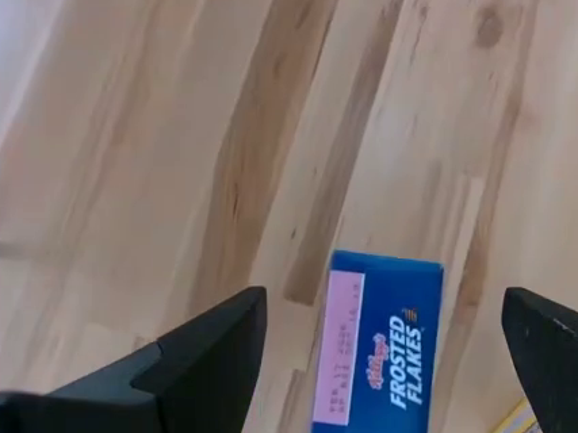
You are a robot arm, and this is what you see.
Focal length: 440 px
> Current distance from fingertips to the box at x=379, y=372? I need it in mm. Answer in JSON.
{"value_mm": 57}
